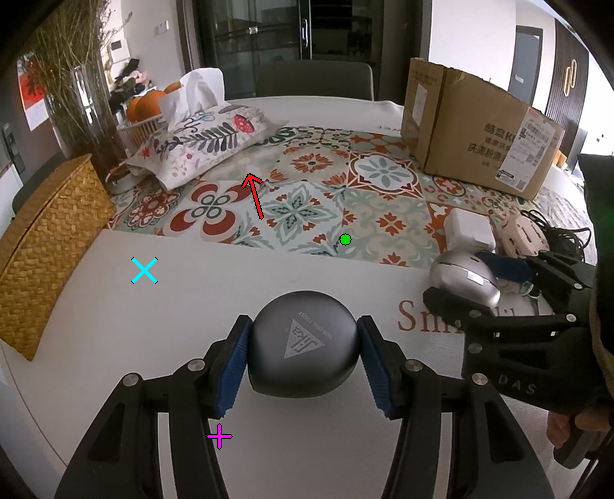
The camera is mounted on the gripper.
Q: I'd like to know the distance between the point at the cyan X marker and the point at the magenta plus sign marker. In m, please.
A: Measured in 3D, the distance from the point at the cyan X marker to the point at the magenta plus sign marker is 0.161 meters.
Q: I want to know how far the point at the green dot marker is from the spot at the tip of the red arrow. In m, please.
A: Taking depth into account, the point at the green dot marker and the spot at the tip of the red arrow are 0.155 meters apart.
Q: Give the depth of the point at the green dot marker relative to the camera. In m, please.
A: From where the picture was taken, the point at the green dot marker is about 0.201 meters away.
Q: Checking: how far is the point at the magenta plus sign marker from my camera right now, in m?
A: The picture puts the point at the magenta plus sign marker at a depth of 0.108 meters.
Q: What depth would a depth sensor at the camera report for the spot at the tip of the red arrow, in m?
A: The distance between the lens and the spot at the tip of the red arrow is 0.274 meters.
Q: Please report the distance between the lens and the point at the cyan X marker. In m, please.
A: Looking through the camera, the point at the cyan X marker is about 0.187 meters away.
